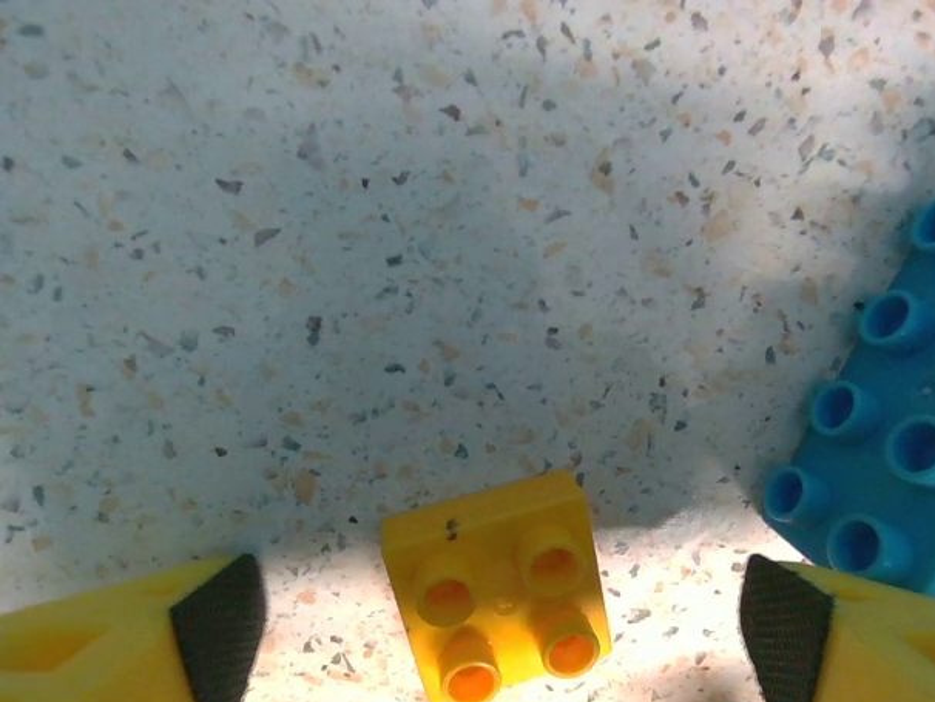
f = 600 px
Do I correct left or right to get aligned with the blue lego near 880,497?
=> right
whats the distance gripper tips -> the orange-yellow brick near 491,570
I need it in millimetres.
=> 5
